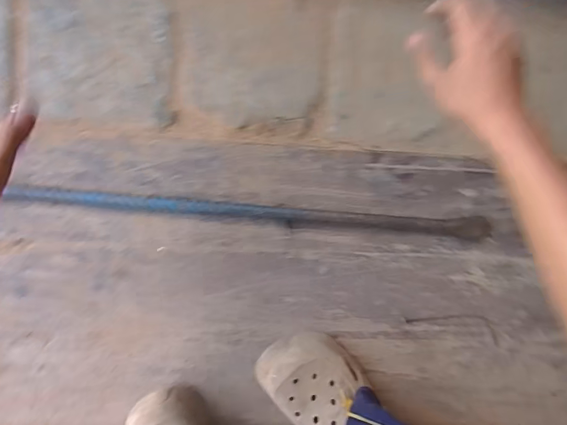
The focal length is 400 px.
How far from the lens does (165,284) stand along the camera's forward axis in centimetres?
55.3

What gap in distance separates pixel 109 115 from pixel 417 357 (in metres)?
0.566

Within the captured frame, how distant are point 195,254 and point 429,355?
391 mm

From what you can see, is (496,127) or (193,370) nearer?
(496,127)

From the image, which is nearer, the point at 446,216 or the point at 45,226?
the point at 45,226

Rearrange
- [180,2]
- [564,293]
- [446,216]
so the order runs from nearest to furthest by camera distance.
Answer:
[564,293]
[180,2]
[446,216]

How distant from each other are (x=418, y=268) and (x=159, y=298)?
14.88 inches

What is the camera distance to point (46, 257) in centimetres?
52.9

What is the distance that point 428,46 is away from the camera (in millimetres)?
396

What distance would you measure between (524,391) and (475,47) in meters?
0.537

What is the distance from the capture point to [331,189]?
56.9 cm

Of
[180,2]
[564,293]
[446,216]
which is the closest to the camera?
[564,293]

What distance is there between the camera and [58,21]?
49.6 centimetres

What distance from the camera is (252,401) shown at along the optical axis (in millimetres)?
587

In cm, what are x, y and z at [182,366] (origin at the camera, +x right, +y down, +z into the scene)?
(-14.5, 22.2, 57.1)

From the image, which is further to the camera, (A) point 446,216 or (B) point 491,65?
(A) point 446,216

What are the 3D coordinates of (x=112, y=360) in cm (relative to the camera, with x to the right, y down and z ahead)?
(-24.3, 21.0, 55.6)

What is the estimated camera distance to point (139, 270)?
54.7 centimetres

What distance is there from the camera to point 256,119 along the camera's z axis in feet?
1.816

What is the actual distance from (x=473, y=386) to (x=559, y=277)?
0.384m

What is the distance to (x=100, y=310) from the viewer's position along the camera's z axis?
0.545 m

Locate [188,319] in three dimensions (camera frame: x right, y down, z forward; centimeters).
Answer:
(-13.6, 15.2, 56.6)

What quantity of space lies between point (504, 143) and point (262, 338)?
0.397m
